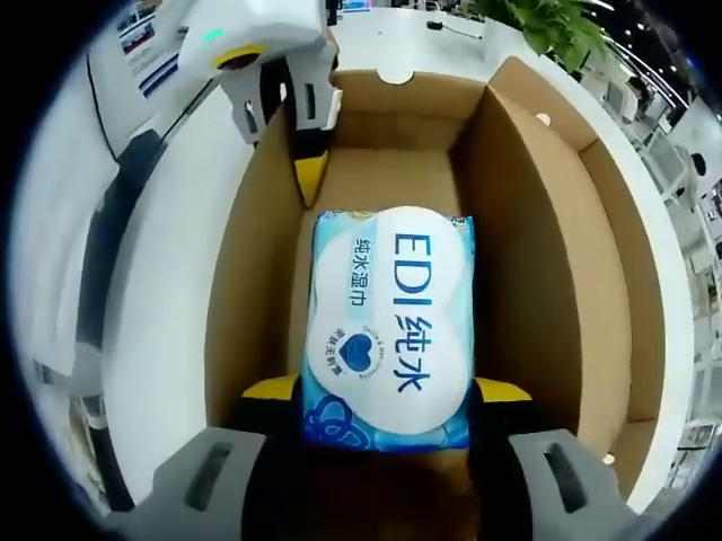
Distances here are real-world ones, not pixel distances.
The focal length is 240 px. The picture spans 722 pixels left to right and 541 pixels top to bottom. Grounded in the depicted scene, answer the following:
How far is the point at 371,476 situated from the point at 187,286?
22.2 centimetres

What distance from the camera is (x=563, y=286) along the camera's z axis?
0.085 metres

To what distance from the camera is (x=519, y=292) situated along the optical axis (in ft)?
0.392

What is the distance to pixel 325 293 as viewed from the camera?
108 millimetres

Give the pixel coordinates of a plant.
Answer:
(553, 28)

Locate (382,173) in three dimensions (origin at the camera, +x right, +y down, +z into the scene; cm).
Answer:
(0.6, -9.2, 20.1)

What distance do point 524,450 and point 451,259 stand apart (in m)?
0.087

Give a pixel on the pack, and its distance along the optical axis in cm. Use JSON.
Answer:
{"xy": [389, 321], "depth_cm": 10.0}

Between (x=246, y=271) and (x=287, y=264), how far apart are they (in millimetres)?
55

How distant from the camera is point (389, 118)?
0.173 metres

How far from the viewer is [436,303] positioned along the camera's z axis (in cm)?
10.2

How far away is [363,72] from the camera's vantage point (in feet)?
0.429

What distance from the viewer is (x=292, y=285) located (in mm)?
167

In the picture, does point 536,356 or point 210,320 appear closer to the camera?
point 210,320

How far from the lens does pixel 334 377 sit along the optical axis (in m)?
0.096

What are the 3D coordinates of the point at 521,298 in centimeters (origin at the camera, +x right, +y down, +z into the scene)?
(8.2, 1.3, 11.7)

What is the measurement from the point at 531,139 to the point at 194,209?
31.4 centimetres

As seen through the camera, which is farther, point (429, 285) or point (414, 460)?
point (414, 460)

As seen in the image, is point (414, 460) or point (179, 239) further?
point (179, 239)
